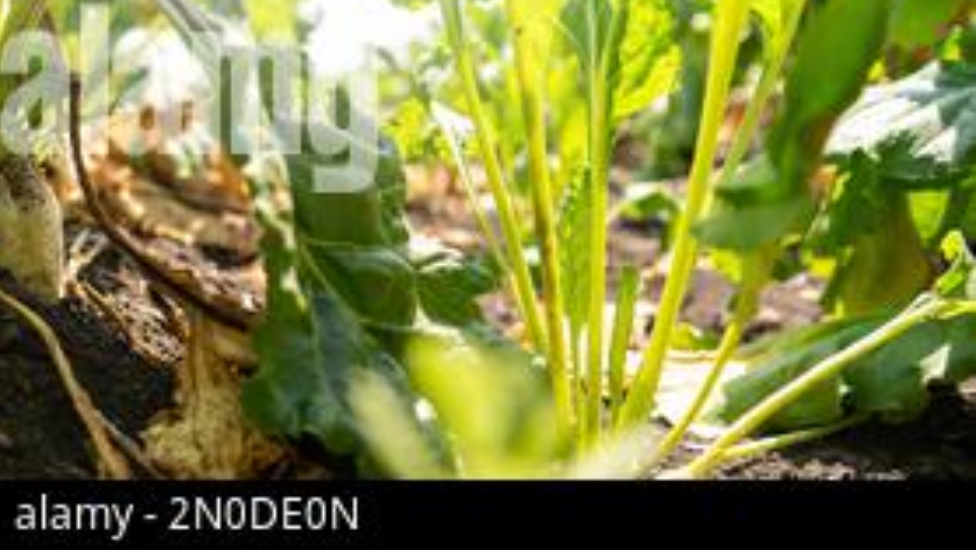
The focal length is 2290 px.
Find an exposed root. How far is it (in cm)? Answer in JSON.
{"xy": [47, 338], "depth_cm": 110.1}
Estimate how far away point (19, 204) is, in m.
1.174
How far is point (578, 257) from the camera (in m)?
1.176
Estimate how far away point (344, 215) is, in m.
1.049
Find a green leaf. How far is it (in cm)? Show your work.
Position in the image: (344, 299)
Endpoints: (309, 432), (386, 141)
Size in pixels = sqrt((386 - 309)^2 + (432 - 141)^2) = 301 px
Actual size: about 13.8 cm
Depth = focal length * actual size / size in pixels = 2290 * 13.8 / 301 = 105.0 cm
